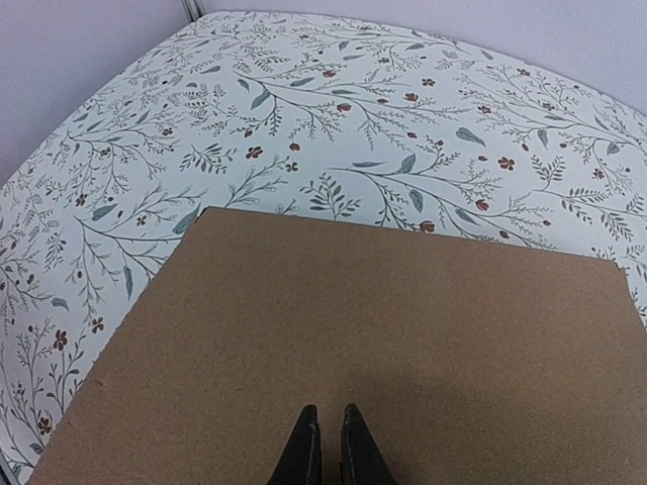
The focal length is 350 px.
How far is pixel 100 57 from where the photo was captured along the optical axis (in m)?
0.475

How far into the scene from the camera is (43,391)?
0.203 metres

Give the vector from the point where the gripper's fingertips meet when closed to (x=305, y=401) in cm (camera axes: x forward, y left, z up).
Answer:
(1.8, 0.8, -0.4)

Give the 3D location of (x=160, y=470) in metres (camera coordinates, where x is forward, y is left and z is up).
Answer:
(0.089, 0.055, -0.077)

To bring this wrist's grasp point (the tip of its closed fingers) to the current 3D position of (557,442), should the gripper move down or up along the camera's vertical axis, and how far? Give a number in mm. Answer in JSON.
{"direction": "down", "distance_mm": 21}

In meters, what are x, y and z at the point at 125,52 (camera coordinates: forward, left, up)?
(0.516, 0.381, 0.361)

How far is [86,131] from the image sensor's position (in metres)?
0.395

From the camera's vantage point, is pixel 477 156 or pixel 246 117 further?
pixel 246 117

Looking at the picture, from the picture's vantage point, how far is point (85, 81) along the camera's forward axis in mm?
470

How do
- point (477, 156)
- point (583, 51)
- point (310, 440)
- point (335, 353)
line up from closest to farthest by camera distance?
point (310, 440)
point (335, 353)
point (477, 156)
point (583, 51)

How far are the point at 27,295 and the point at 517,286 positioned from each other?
409 millimetres

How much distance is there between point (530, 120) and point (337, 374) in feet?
1.104

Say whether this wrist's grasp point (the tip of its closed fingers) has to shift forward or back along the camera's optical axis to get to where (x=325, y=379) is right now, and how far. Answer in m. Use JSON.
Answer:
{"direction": "forward", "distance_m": 0.025}

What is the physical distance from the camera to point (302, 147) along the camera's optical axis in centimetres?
31.3

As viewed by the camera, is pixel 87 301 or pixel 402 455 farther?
pixel 87 301

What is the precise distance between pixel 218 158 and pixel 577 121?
1.301ft

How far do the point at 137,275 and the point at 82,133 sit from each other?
0.983 ft

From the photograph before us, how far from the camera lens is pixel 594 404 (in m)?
0.098

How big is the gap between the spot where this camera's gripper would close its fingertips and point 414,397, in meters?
0.036

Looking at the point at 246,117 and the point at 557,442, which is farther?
the point at 246,117

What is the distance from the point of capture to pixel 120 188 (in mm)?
316

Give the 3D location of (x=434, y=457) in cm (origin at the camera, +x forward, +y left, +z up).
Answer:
(9.5, -3.6, -7.2)

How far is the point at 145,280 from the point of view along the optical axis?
0.831 feet

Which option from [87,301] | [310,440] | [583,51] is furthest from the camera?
[583,51]

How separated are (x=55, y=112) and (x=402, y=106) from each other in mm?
567

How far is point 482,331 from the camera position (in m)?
0.129

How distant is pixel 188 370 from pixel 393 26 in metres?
0.520
